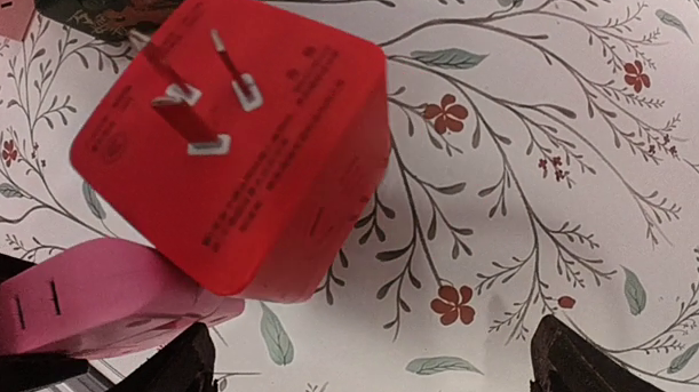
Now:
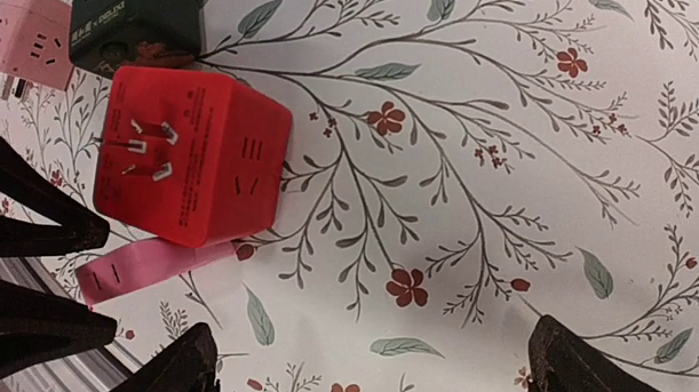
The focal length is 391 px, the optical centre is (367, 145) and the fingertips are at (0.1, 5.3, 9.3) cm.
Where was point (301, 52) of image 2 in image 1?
[343, 19]
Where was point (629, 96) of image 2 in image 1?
[682, 118]
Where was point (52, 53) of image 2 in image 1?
out of view
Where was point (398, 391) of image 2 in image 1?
out of view
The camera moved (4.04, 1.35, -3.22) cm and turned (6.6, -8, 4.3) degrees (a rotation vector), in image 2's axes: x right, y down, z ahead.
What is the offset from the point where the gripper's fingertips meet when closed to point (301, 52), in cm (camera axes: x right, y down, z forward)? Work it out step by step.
Match in image 1: (343, 19)
Lens distortion: small
Without the rotation = (343, 19) rotated by (-6.6, 8, -4.3) degrees = (390, 67)
Disparity in x = 390 - 301 = 89 px
Pixels from centre = 390 - 367 = 23 px
Depth = (focal length * move right - pixels from centre * move ahead) / disparity = (391 * 4.04 - 23 * (-3.22)) / 89 = (1579.64 - (-74.06)) / 89 = 1653.7 / 89 = 18.6 cm
Right of the camera: about -3.2 cm
Down from the camera: about -4.6 cm
From the fingertips = (right, down, depth) - fingertips = (-3.2, -4.6, 18.6) - (0.1, 5.3, 9.3) = (-3.3, -9.9, 9.3) cm
Between the fingers? no
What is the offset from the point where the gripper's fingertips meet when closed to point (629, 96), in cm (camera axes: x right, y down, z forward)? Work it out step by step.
Match in image 1: (682, 118)
Lens distortion: too large to triangulate
Depth by eye: about 14.9 cm
Right of the camera: about 11.9 cm
Down from the camera: about -2.2 cm
From the fingertips = (right, down, depth) - fingertips = (11.9, -2.2, 14.9) - (0.1, 5.3, 9.3) = (11.8, -7.5, 5.6) cm
Between the fingers? no
